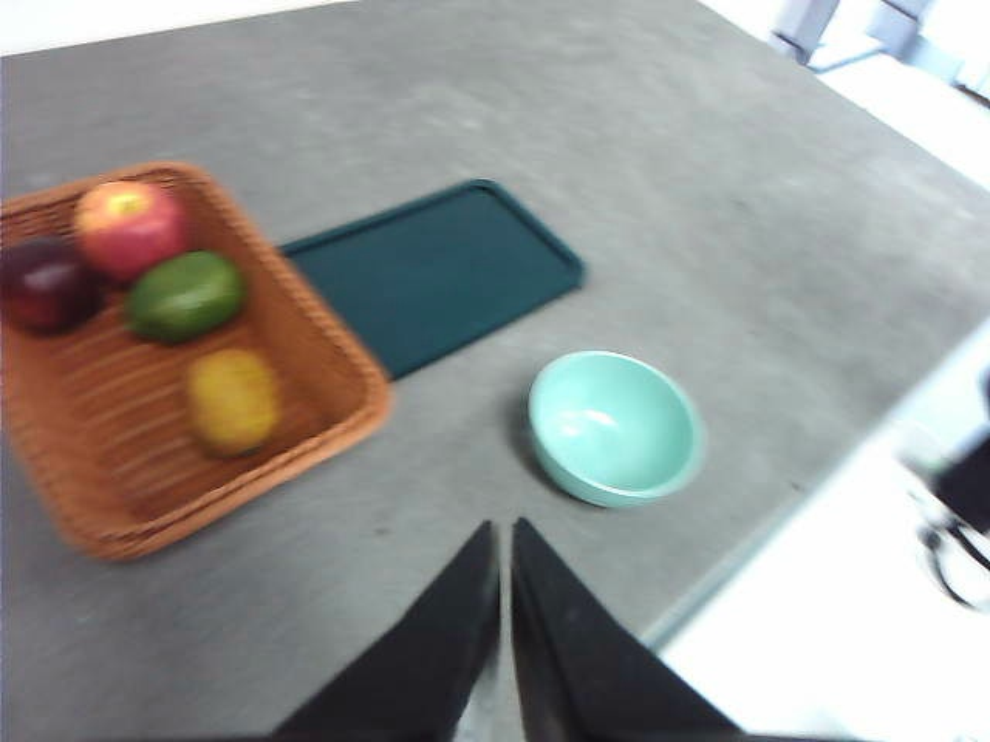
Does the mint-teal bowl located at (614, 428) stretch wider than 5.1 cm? Yep
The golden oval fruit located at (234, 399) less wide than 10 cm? Yep
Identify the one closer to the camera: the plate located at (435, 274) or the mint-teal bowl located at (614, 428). It's the mint-teal bowl.
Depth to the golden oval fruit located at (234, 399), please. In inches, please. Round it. Depth: 17 in.
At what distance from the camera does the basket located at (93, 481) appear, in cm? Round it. Close to 42 cm.
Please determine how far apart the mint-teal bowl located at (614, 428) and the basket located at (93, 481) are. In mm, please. About 345 mm, straight-line.
